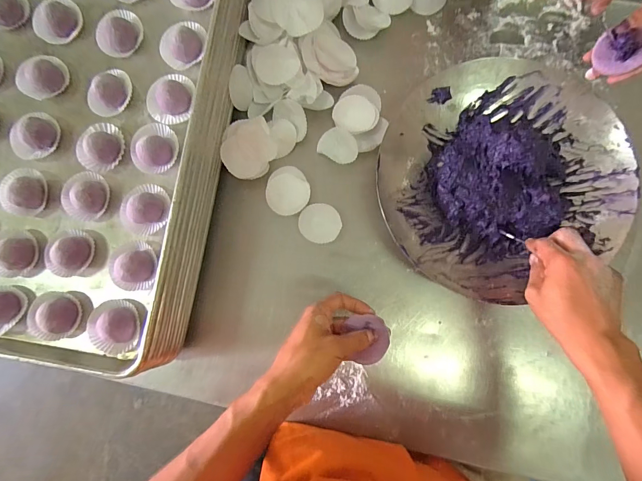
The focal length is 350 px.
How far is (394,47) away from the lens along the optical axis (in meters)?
0.539

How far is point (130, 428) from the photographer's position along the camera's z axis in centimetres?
128.4

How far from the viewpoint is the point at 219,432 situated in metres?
0.314

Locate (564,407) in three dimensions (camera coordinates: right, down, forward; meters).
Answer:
(0.324, 0.223, 0.465)

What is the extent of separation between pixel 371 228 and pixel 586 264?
9.74 inches

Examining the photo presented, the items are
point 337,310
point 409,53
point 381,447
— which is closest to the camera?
point 337,310

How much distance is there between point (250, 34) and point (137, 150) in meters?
0.234

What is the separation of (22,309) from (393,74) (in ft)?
1.906

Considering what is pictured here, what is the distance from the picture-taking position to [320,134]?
1.721 ft

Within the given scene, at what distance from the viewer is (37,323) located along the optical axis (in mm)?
392

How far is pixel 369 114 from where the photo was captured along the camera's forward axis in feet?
1.638

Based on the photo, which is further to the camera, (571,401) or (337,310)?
(571,401)

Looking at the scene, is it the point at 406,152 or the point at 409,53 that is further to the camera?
the point at 409,53

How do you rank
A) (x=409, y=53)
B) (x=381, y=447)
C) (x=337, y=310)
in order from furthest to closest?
(x=409, y=53) > (x=381, y=447) > (x=337, y=310)

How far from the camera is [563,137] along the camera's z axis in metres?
0.473

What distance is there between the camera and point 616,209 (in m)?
0.438

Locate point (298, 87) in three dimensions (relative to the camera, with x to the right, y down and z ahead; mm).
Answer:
(-33, -221, 504)

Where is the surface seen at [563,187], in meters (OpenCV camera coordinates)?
(0.329, -0.072, 0.473)

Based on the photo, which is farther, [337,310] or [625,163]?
[625,163]

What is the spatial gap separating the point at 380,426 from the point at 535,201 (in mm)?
357

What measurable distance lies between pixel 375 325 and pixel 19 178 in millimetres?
454

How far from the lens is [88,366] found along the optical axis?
15.80 inches

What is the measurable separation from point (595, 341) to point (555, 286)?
0.057 metres
